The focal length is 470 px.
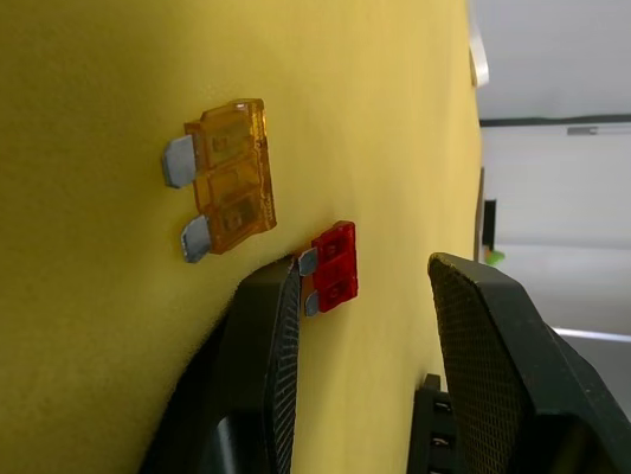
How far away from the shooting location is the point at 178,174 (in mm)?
64

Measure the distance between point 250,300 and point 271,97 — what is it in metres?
0.037

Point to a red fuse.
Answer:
(335, 267)

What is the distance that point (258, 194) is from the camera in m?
0.073

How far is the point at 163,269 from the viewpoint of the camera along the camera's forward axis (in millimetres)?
64

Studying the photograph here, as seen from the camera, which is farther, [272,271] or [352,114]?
[352,114]

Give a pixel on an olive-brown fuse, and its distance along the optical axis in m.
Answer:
[226,178], 0.069 m

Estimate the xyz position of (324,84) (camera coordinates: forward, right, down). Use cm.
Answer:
(10.6, 0.2, -3.5)

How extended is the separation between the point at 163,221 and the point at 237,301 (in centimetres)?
1.8

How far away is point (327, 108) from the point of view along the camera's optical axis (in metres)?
0.108

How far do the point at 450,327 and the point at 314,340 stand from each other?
0.031 m

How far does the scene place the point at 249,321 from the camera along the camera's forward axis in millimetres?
70

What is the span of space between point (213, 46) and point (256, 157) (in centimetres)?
1.8

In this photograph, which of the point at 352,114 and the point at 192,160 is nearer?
the point at 192,160

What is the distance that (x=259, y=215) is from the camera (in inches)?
2.90

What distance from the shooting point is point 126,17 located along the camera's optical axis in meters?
0.055

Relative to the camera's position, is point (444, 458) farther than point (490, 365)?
Yes

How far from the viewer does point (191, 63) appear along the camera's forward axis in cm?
6.5

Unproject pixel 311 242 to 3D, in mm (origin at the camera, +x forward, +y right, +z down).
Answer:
(103, -1, 1)
